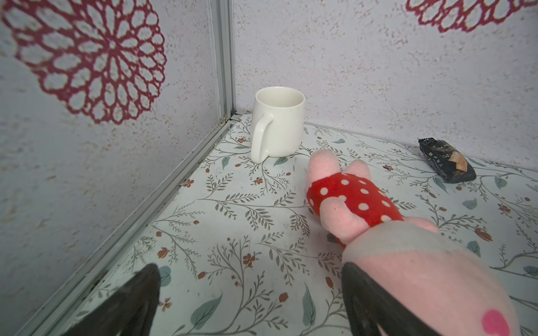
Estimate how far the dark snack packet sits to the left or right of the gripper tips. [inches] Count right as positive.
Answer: +11.6
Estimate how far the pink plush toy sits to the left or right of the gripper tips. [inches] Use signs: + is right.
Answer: +3.8
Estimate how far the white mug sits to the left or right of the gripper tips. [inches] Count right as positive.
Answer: +1.3
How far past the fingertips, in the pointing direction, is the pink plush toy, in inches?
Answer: 3.3
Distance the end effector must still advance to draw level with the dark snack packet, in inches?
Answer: 7.9
